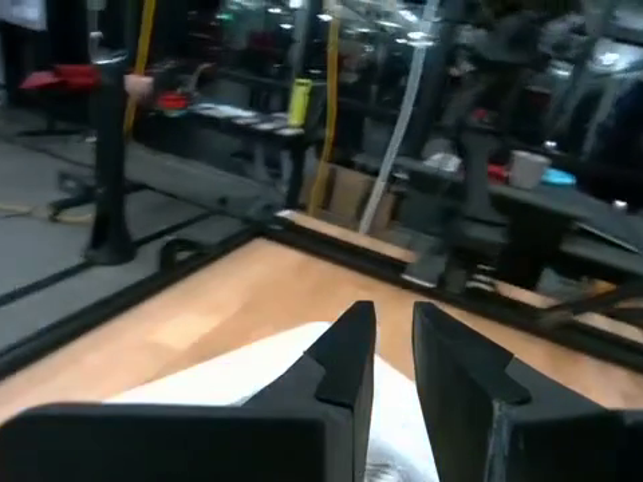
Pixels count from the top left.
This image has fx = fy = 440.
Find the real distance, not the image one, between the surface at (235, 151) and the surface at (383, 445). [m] Taking depth into account, the surface at (235, 151) and the surface at (383, 445) are 3.43 m apart.
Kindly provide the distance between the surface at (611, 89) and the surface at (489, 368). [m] The real-world distance between the surface at (611, 89) and the surface at (489, 368) is approximately 3.33 m.
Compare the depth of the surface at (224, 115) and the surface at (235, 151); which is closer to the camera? Of the surface at (235, 151) and the surface at (224, 115), the one nearer the lens is the surface at (224, 115).
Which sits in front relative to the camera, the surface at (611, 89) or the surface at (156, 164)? Of the two, the surface at (611, 89) and the surface at (156, 164), the one nearest the camera is the surface at (611, 89).
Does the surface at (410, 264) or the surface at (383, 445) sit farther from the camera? Comparing how far the surface at (410, 264) and the surface at (383, 445) are from the camera, the farther is the surface at (410, 264).
